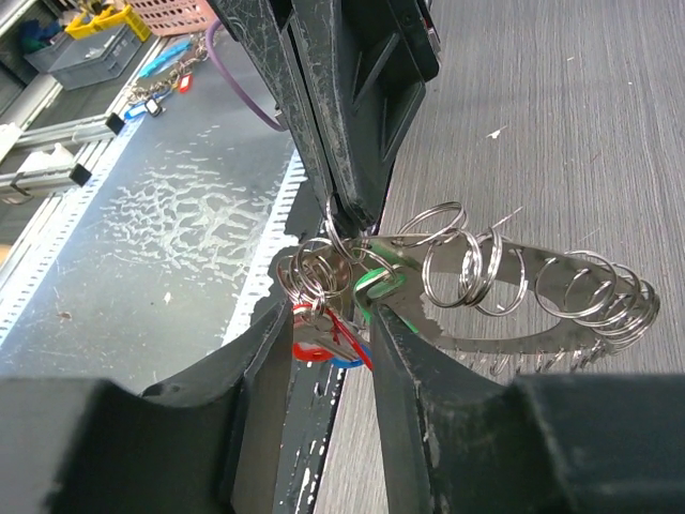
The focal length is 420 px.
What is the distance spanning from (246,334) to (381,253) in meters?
0.063

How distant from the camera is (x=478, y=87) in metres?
0.462

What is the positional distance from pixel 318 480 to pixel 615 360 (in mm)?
224

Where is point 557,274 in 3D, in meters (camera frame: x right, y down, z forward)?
(0.087, 0.005, 0.166)

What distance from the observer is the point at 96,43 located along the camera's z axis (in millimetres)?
3088

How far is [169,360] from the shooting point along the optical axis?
0.413 metres

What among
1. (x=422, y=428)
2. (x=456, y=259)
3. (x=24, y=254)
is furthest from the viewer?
(x=24, y=254)

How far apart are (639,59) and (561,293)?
374mm

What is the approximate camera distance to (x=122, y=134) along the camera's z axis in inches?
27.74

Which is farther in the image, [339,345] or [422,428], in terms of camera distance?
[339,345]

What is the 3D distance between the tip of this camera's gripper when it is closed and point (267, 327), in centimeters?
3.6

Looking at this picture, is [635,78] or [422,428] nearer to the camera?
[422,428]

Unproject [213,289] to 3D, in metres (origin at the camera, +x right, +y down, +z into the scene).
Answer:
(-0.129, 0.029, 0.442)

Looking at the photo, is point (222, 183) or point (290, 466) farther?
point (222, 183)

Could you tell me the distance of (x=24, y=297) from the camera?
561mm

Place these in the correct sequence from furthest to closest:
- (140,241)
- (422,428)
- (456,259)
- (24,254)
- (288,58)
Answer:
(24,254) > (140,241) > (456,259) > (288,58) > (422,428)

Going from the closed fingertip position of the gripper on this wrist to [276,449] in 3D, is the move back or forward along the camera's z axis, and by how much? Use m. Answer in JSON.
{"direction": "back", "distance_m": 0.038}

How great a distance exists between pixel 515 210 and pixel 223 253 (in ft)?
0.985

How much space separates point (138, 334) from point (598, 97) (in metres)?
0.520

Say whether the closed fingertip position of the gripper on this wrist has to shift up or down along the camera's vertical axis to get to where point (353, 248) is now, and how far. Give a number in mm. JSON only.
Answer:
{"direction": "up", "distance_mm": 22}

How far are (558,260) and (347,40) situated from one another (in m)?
0.115

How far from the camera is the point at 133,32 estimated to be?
311.2 cm

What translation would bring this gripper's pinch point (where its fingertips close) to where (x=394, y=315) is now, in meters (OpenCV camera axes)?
(0.020, -0.001, -0.020)

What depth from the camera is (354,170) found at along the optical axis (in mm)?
126

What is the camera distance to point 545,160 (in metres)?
0.382

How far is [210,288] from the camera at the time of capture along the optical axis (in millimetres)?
444

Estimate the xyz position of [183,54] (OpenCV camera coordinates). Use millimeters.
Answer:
(-283, -384, 771)
